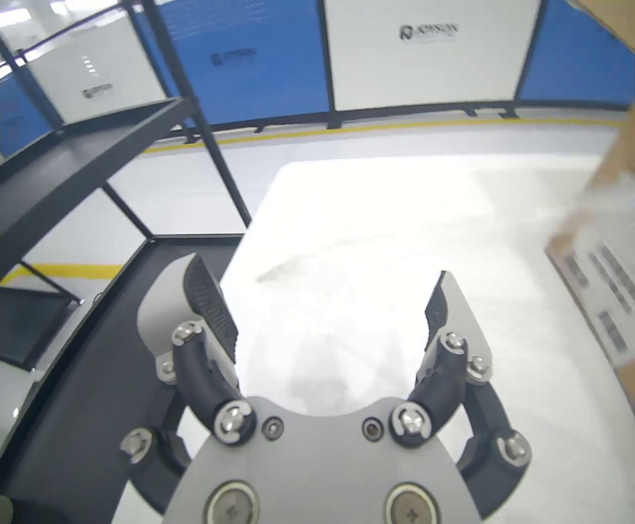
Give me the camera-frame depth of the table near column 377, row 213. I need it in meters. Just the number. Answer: 0.300
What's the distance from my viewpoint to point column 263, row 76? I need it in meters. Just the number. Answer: 1.920
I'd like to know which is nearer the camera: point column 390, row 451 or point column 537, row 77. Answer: point column 390, row 451
